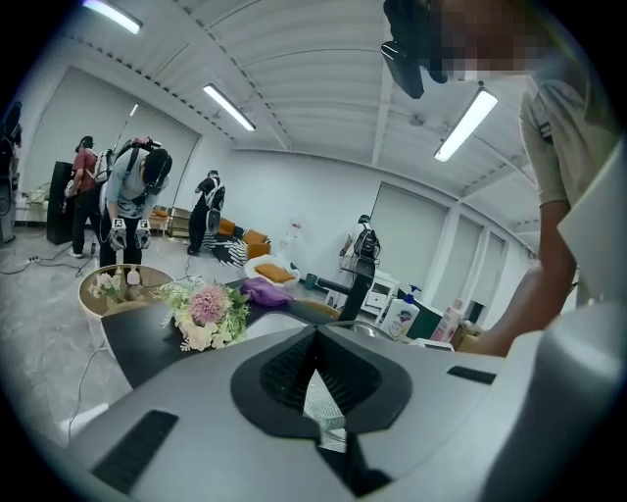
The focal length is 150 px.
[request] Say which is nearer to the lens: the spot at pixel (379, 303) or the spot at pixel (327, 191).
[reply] spot at pixel (379, 303)
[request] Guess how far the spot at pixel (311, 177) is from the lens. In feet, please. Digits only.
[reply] 10.0
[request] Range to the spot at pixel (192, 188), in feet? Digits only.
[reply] 9.7
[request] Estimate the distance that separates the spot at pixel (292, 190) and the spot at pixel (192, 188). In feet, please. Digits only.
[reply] 8.6
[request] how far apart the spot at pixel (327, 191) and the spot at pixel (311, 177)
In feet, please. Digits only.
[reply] 1.7
